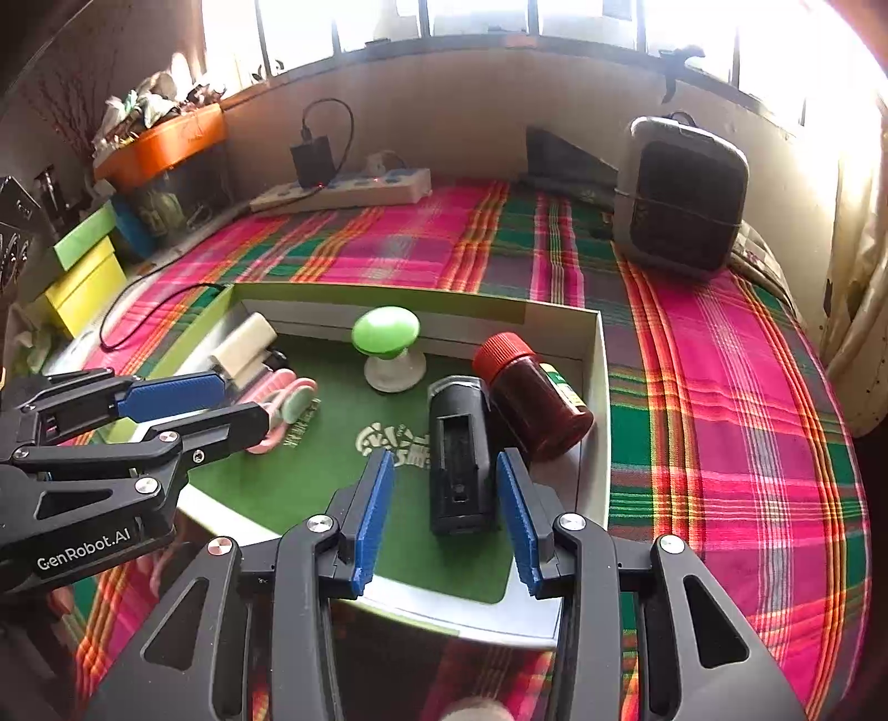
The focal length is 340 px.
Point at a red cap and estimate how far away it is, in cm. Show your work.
Position in the image: (500, 349)
Edges: (474, 371), (521, 339)
Size in pixels = √((521 - 474)² + (371 - 339)²) = 57 px
Physical size ≈ 2.7 cm
Depth = focal length × physical size / size in pixels = 340 × 2.7 / 57 = 16.1 cm
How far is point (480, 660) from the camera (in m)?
0.09
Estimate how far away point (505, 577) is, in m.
0.11
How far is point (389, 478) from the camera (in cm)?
11.1
